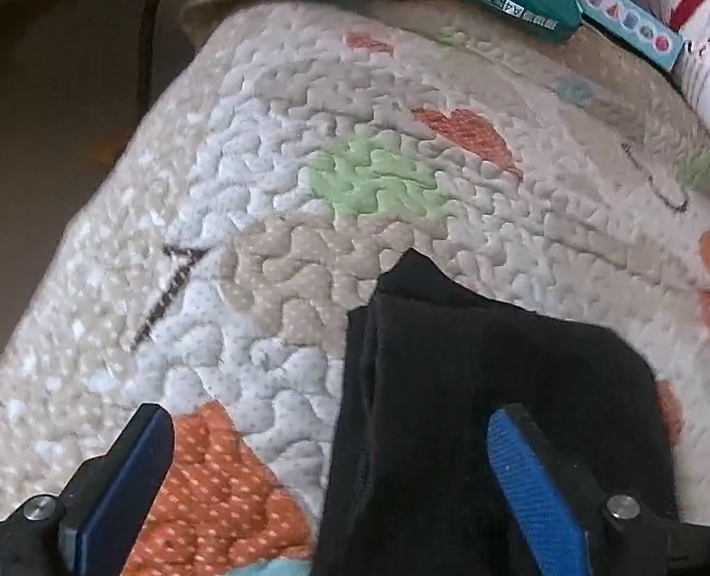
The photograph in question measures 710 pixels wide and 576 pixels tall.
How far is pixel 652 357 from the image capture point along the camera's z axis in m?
0.32

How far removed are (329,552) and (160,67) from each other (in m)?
0.72

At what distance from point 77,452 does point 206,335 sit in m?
0.08

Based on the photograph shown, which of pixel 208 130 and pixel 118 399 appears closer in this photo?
pixel 118 399

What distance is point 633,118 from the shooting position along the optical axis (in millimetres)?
524

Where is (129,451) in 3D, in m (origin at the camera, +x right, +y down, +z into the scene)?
(-0.046, 0.034, 0.086)

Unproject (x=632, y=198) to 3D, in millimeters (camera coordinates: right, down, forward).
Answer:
(287, -91, 422)

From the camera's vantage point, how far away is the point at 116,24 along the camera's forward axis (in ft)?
2.72

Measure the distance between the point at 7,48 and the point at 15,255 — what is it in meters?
0.56

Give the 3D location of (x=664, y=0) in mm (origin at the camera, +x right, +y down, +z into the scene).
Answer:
(467, -421, 493)

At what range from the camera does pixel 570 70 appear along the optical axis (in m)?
0.50

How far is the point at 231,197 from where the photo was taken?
248 mm

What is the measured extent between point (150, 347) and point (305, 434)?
0.08 meters

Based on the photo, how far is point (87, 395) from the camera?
17.9 cm

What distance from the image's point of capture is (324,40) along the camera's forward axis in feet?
1.20

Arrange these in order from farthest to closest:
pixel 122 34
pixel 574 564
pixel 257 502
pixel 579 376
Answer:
1. pixel 122 34
2. pixel 579 376
3. pixel 257 502
4. pixel 574 564

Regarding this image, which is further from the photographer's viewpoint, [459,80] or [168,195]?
[459,80]

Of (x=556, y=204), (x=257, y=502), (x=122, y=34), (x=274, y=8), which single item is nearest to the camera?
(x=257, y=502)

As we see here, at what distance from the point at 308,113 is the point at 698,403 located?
1.263 feet

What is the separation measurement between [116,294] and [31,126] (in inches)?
25.25

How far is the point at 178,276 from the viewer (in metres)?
0.21

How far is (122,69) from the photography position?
752 mm

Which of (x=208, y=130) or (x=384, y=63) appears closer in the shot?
(x=208, y=130)
